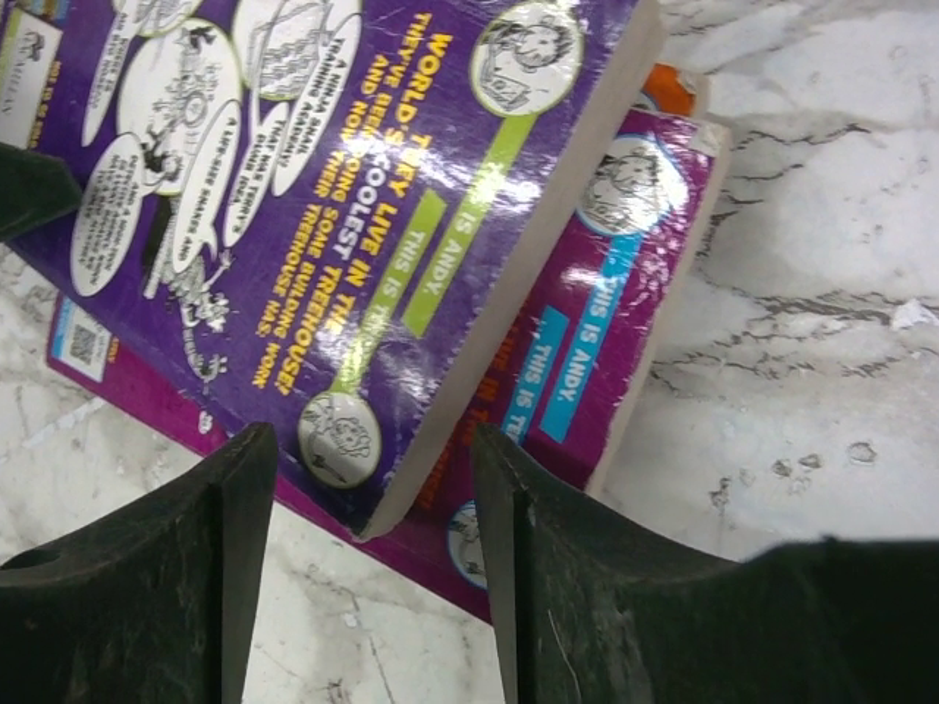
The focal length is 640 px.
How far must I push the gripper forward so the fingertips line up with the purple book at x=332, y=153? 5 centimeters
